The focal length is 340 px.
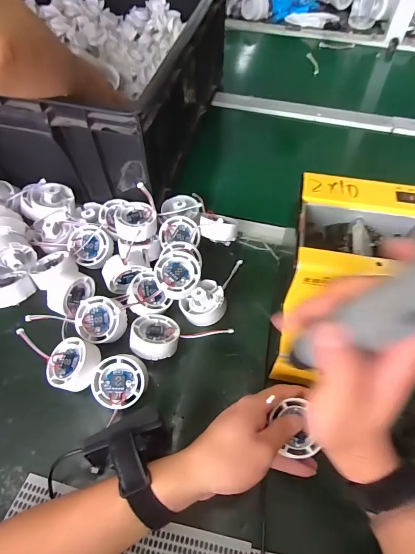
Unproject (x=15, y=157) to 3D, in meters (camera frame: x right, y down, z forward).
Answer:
(-0.274, -0.167, 0.508)

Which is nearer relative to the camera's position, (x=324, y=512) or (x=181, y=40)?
(x=324, y=512)

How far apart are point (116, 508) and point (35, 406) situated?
0.572 feet

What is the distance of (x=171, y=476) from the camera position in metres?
0.266

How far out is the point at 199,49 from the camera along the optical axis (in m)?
0.592

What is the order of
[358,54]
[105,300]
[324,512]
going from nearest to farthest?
[324,512], [105,300], [358,54]

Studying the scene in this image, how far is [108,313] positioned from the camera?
398 millimetres

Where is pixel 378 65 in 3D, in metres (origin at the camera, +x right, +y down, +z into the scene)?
(0.443, -0.538, 0.909)

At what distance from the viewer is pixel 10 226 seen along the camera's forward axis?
45.9 cm

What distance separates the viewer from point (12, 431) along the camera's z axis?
1.171 ft

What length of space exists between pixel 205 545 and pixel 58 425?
19.1 cm

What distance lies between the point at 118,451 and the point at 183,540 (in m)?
0.107

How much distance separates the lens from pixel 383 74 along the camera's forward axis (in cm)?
90.8

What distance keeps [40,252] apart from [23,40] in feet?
0.855

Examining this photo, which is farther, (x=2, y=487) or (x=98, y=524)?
(x=2, y=487)

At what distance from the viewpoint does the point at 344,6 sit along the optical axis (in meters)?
0.953

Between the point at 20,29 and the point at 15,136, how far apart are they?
0.836 feet

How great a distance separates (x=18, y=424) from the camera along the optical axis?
36.3 cm

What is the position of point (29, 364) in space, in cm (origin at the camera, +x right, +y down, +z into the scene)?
(-20.7, 10.4, 39.4)

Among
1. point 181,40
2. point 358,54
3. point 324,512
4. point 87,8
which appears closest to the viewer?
point 324,512

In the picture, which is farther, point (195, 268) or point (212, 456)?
point (195, 268)

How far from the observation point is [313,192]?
0.343m

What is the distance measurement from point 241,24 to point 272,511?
3.457 feet
